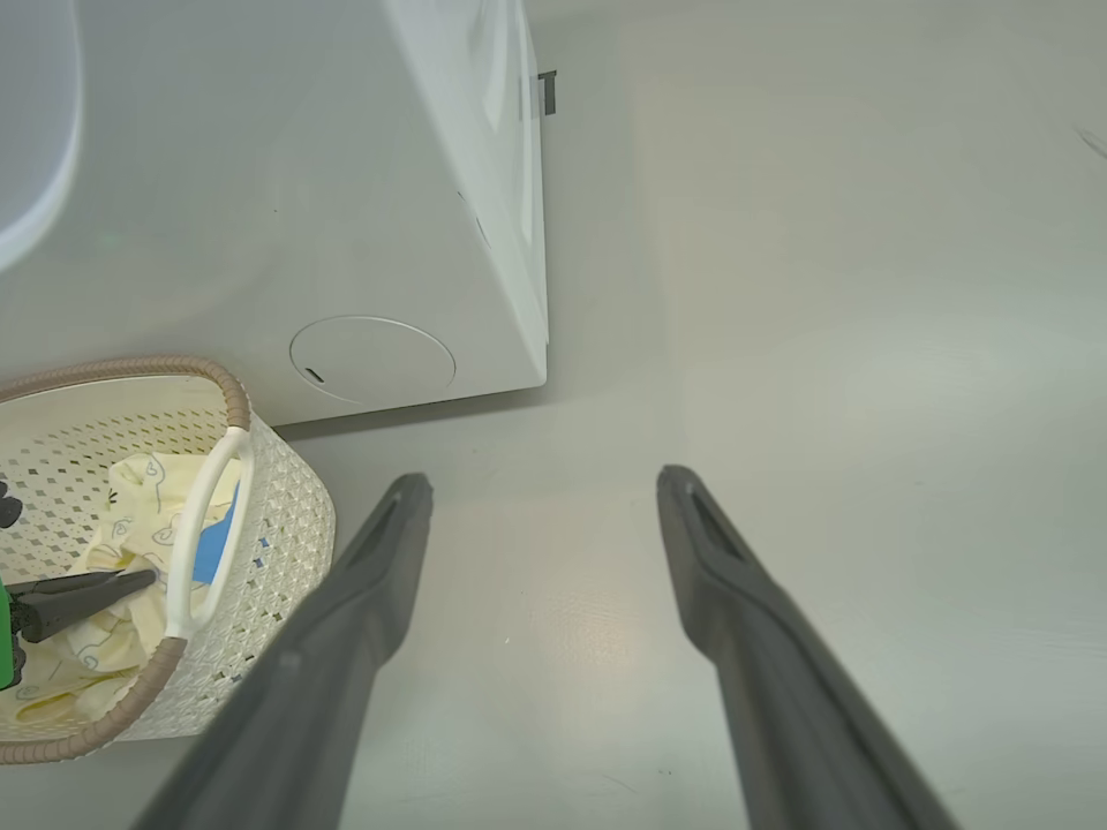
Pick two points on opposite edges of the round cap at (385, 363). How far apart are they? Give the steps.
Real size ≈ 10.8 cm
Edge pixels: (291, 363), (454, 363)
Apparent size = 454 - 291 = 163 px
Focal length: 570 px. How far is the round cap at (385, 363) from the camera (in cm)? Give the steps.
Distance from the camera = focal length × real size / apparent size = 570 × 10.8 / 163 = 37.8 cm
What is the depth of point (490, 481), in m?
0.426
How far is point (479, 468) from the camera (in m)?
0.433
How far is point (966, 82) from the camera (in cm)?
51.1
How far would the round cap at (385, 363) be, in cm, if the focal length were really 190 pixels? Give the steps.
Distance from the camera = focal length × real size / apparent size = 190 × 10.8 / 163 = 12.6 cm
